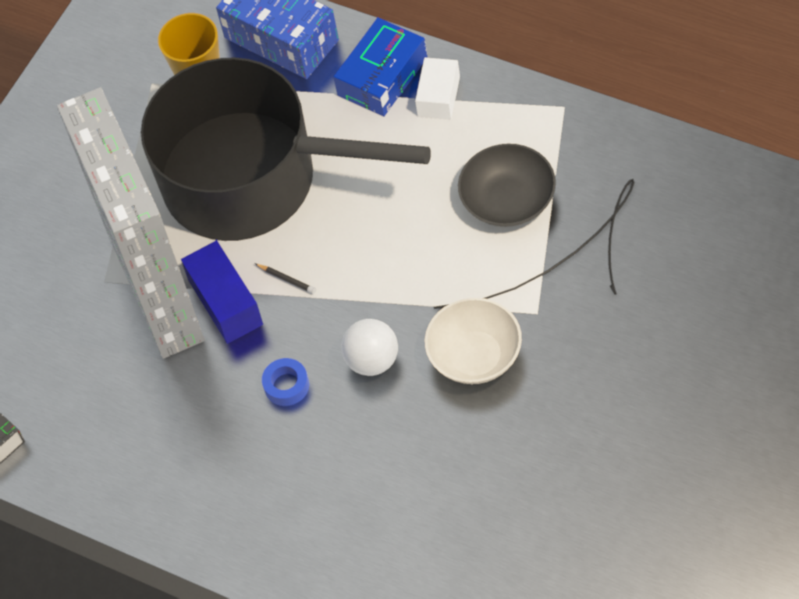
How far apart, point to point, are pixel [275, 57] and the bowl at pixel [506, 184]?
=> About 0.36 meters.
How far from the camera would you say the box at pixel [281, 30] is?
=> About 2.93 meters.
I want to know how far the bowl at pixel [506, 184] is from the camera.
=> About 2.84 meters.
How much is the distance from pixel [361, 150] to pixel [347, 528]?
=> About 0.45 meters.
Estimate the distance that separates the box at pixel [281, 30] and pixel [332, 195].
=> About 0.23 meters.
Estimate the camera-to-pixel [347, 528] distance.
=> About 2.63 meters.
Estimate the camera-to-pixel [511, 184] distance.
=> About 2.84 meters.
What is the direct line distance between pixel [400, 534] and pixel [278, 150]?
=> About 0.56 meters.
